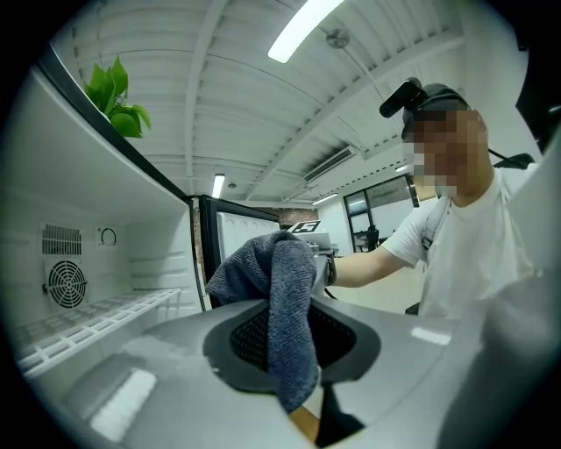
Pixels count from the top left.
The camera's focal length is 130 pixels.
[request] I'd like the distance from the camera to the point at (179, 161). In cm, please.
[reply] 201 cm
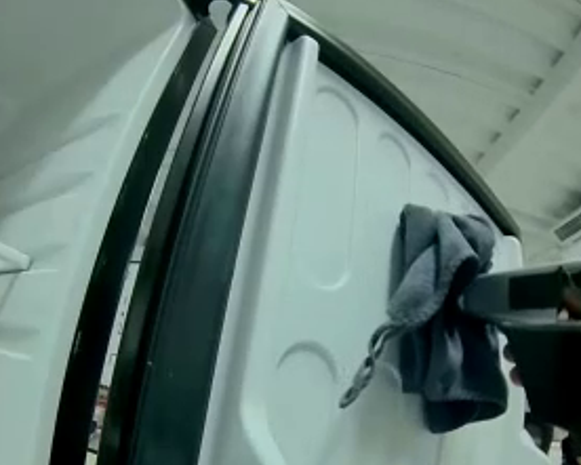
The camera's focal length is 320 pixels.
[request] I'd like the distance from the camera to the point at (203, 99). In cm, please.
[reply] 16 cm
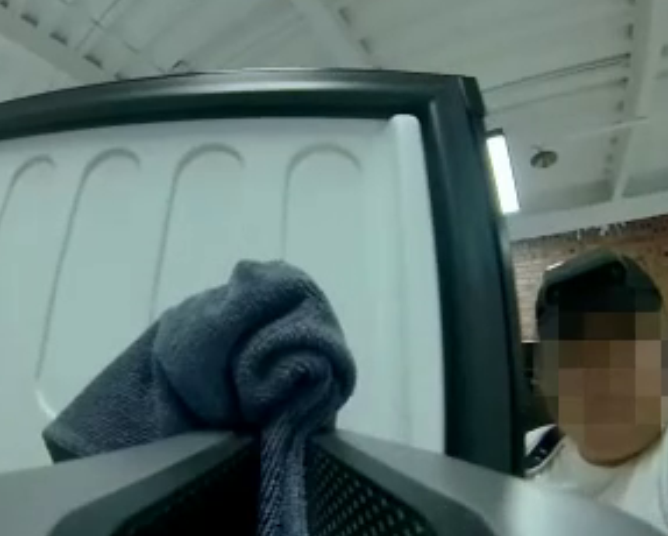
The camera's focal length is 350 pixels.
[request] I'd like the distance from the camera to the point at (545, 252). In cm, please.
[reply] 332 cm
